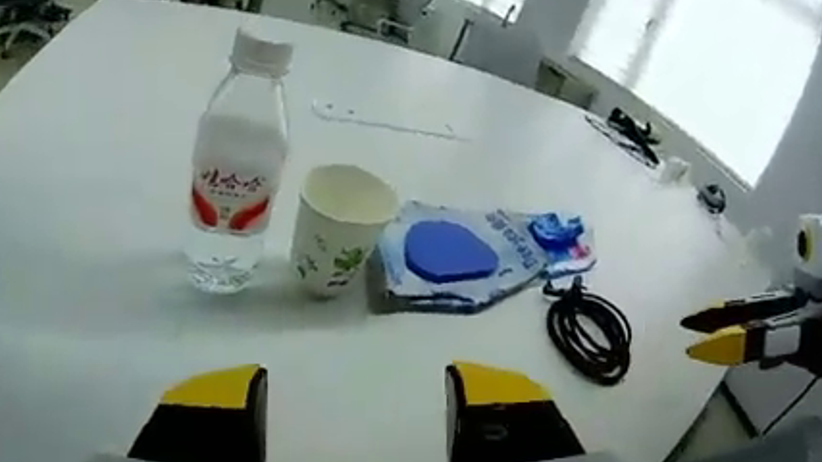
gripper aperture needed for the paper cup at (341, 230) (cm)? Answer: Approx. 5.7cm
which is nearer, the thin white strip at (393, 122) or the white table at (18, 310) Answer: The white table
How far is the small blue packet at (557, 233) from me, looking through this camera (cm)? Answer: Approx. 46.6cm
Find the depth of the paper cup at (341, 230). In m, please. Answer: Approx. 0.255m
